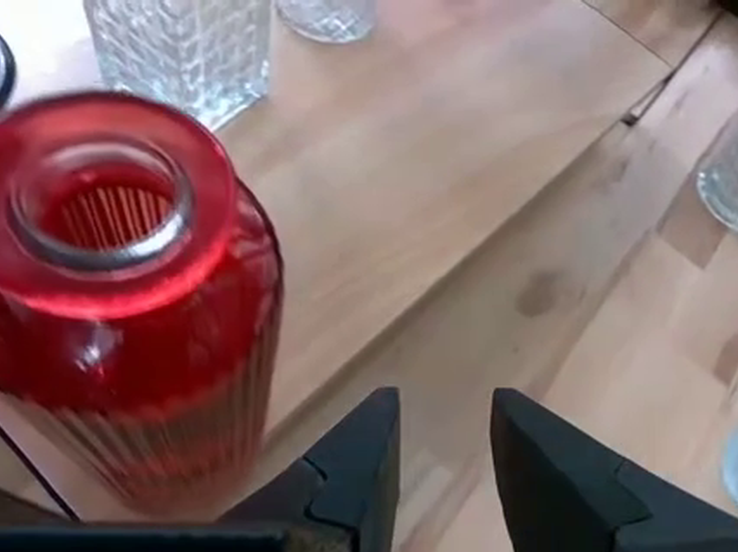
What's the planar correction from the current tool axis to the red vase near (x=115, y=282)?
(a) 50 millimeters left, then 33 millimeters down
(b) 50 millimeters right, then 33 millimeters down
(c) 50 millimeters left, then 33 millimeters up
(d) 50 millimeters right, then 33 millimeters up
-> (c)
